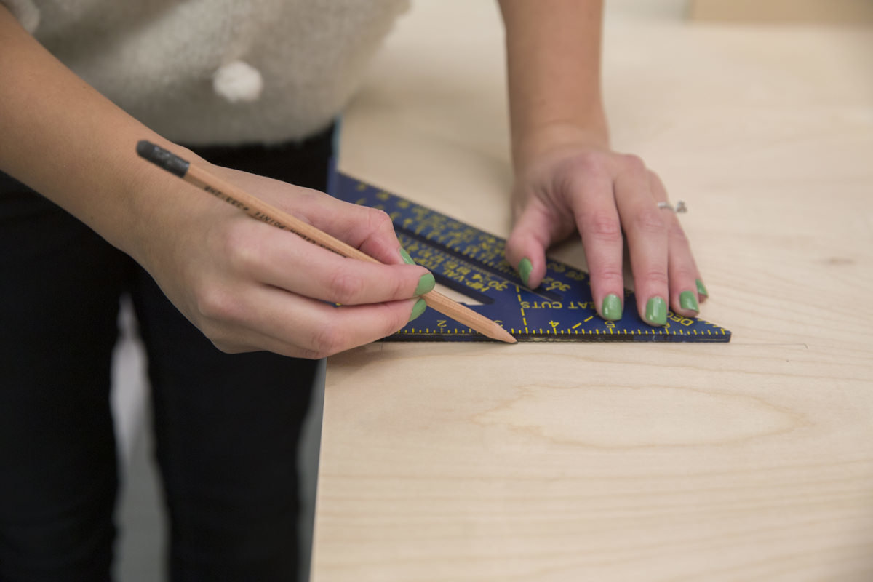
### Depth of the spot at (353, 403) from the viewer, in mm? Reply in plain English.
The spot at (353, 403) lies at roughly 395 mm from the camera.

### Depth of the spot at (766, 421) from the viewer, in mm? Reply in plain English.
The spot at (766, 421) lies at roughly 396 mm from the camera.

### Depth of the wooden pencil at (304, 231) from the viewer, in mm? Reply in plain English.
The wooden pencil at (304, 231) lies at roughly 370 mm from the camera.

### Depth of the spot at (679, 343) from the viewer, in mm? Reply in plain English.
The spot at (679, 343) lies at roughly 445 mm from the camera.

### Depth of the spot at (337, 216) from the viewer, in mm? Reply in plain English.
The spot at (337, 216) lies at roughly 399 mm from the camera.

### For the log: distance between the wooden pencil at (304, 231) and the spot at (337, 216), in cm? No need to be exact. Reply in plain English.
Taking depth into account, the wooden pencil at (304, 231) and the spot at (337, 216) are 3 cm apart.

